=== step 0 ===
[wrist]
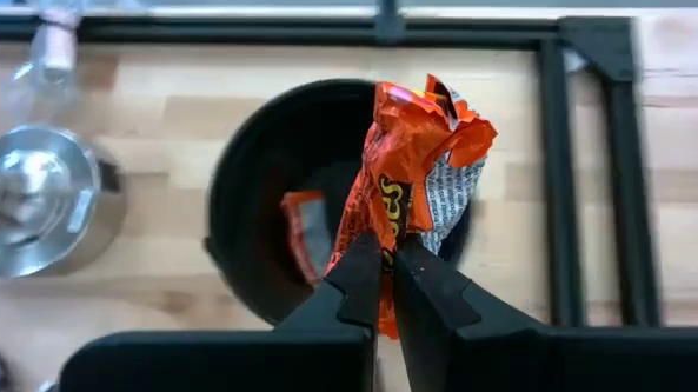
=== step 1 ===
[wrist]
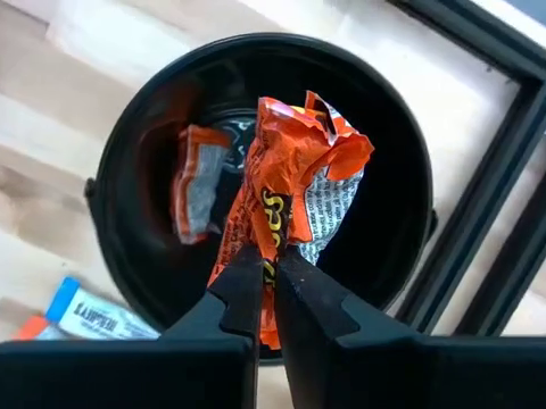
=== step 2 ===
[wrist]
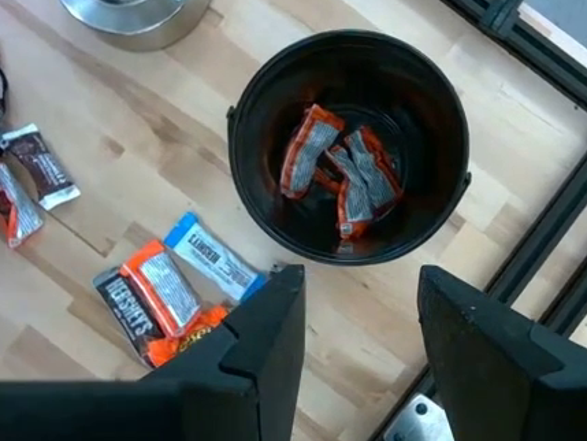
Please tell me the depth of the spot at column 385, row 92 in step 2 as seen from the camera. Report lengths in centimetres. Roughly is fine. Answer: 35
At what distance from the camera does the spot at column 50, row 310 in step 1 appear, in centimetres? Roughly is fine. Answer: 25
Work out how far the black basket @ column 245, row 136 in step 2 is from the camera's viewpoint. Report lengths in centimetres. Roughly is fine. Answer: 29
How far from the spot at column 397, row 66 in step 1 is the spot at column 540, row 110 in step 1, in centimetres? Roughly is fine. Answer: 11
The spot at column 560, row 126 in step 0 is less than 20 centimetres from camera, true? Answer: no
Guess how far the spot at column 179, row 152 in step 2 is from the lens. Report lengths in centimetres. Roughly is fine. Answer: 40
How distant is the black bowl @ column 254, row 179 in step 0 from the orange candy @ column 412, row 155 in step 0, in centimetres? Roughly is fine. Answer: 18
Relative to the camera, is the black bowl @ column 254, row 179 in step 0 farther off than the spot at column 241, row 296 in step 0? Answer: yes
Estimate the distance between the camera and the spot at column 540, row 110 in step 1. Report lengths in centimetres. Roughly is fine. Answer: 29
